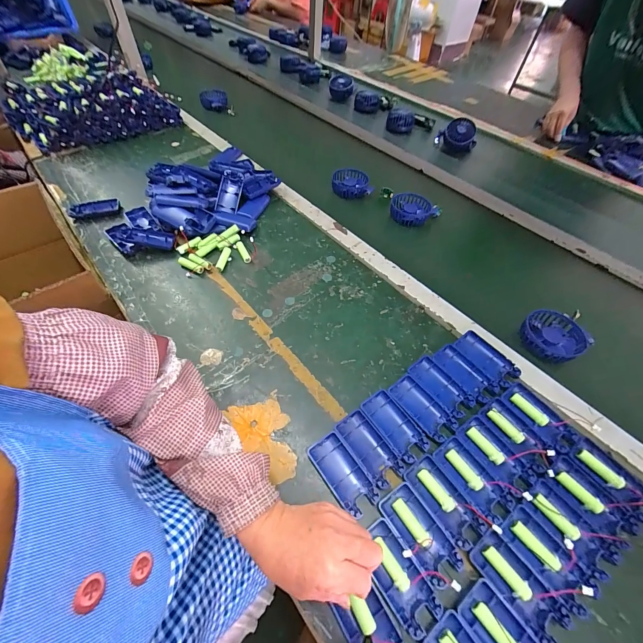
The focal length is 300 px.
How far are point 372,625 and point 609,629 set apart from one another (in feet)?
0.786

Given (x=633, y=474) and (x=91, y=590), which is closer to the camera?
(x=91, y=590)

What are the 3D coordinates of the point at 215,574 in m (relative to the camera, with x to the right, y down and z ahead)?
(-0.107, 0.257, 0.309)

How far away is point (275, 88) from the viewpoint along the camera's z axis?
112.0cm

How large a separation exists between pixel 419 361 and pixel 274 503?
278 mm

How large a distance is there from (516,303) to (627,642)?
60.7 cm

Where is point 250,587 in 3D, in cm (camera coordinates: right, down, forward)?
(-9.1, 33.8, 38.8)

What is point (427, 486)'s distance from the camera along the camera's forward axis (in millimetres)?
363

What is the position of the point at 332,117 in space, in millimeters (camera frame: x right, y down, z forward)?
(35, -658, 980)

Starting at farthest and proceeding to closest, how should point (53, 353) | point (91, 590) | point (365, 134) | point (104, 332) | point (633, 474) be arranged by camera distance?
point (365, 134), point (633, 474), point (104, 332), point (53, 353), point (91, 590)

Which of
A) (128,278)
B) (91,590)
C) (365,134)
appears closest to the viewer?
(91,590)

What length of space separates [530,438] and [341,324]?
30.0cm

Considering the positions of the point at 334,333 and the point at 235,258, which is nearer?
the point at 334,333

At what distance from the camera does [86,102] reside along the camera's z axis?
2.557 ft

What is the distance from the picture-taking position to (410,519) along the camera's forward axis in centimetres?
34.3

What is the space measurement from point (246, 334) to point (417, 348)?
0.276 m

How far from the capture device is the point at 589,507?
1.163 ft

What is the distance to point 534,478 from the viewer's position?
0.369 meters

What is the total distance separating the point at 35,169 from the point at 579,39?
1.563 meters

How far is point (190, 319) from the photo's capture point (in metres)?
0.512

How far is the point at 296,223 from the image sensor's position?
65.2cm

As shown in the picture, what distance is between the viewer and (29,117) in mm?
798

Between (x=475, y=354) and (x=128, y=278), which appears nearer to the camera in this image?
(x=475, y=354)
